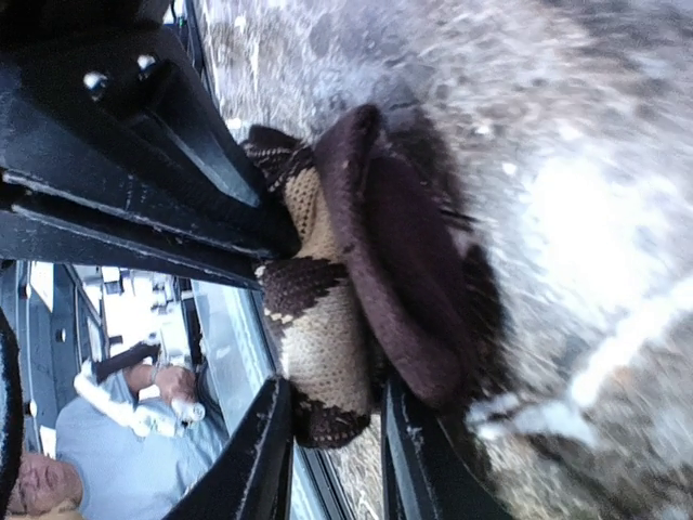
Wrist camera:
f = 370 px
What is the depth value of the point at (x=582, y=387)? -> Approximately 49 mm.
How far does the camera sit from the point at (x=317, y=44)? -> Approximately 110 mm.
camera to the point at (x=300, y=180) distance pls -> Approximately 91 mm.
Camera-wise, the point at (x=23, y=354) or the point at (x=106, y=194), which is closer? -> The point at (x=106, y=194).
The point at (x=520, y=429) and the point at (x=622, y=192): which one is nearer to the camera? -> The point at (x=622, y=192).
